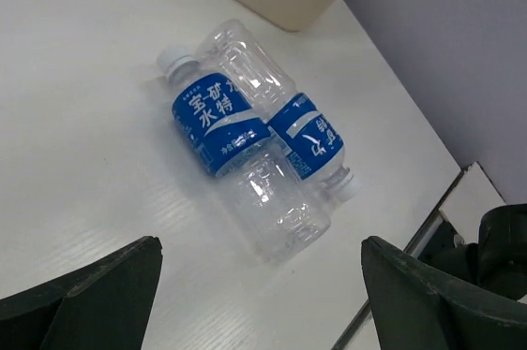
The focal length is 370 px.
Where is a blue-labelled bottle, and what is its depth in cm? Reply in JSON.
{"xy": [223, 130], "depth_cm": 29.1}
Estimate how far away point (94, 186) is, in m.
0.270
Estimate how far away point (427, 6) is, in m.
0.577
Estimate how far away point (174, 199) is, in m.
0.302
